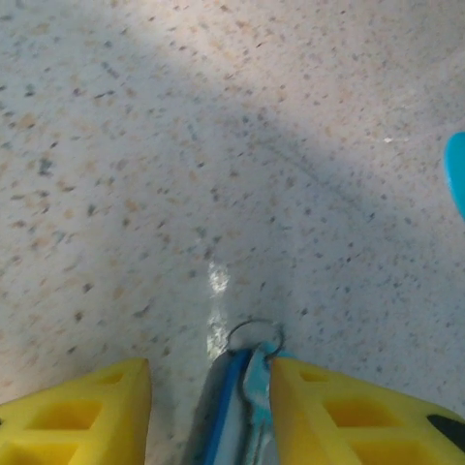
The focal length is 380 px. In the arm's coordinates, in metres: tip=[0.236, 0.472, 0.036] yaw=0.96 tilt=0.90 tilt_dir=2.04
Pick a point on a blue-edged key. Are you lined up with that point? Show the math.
Blue-edged key: at (231, 417)
Going straight down, the gripper lands at: (172, 373)
Error right in the image ≈ 0.018 m
Error up in the image ≈ -0.013 m
Image right, in the arm's axes = (cos(yaw), sin(yaw)) = (cos(0.96), sin(0.96)) = (0.574, 0.819)
Image up, in the arm's axes = (-sin(yaw), cos(yaw)) = (-0.819, 0.574)
Move = error right × image right + error up × image up = 0.018 × (0.574, 0.819) + (-0.013) × (-0.819, 0.574) = (0.021, 0.007) m
New position = tip + move = (0.236, 0.472) + (0.021, 0.007) = (0.257, 0.479) m
Distance to move = √(0.021² + 0.007²) = 0.022 m
Lined up (within 0.02 m)? 0.022 ≥ 0.02, so no
